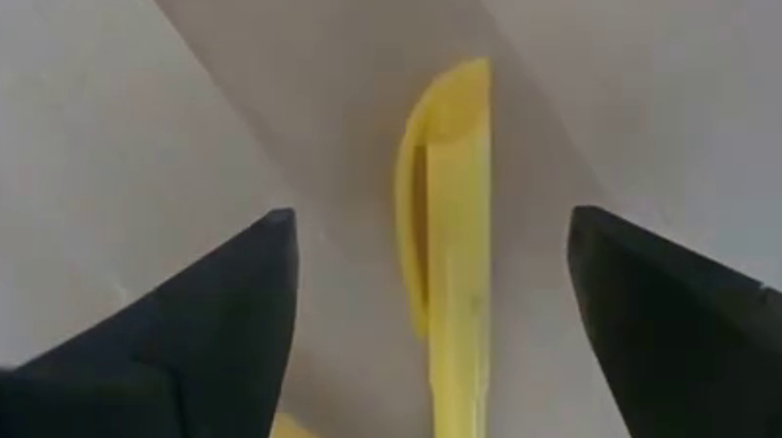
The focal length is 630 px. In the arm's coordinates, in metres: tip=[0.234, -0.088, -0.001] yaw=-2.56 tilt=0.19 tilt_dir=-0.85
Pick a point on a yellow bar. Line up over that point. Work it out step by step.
Yellow bar: pixel (447, 249)
Spot straight below the gripper: (430, 229)
Error right in the picture ≈ 0.002 m
Error up in the picture ≈ -0.004 m
Picture right, in the arm's axes = (cos(yaw), sin(yaw)) = (cos(-2.56), sin(-2.56)) = (-0.836, -0.549)
Picture up, in the arm's axes = (-sin(yaw), cos(yaw)) = (0.549, -0.836)
Move = error right · picture right + error up · picture up = 0.002 · (-0.836, -0.549) + (-0.004) · (0.549, -0.836) = (-0.004, 0.002) m
Goal = tip + move = (0.234, -0.088) + (-0.004, 0.002) = (0.230, -0.086) m
Distance to move = √((-0.004)² + 0.002²) = 0.004 m
Lined up already (within 0.02 m)? 0.004 < 0.02, so yes
